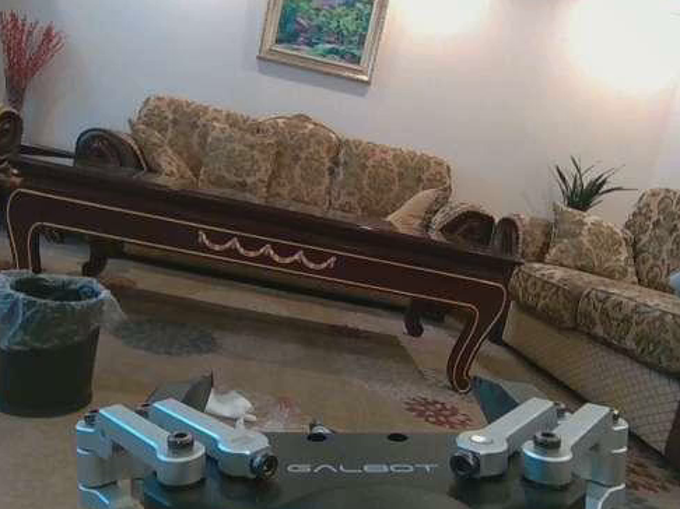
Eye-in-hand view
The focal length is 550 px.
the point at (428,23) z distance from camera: 3.81 metres
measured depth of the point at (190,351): 1.77 metres
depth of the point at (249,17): 3.68 metres
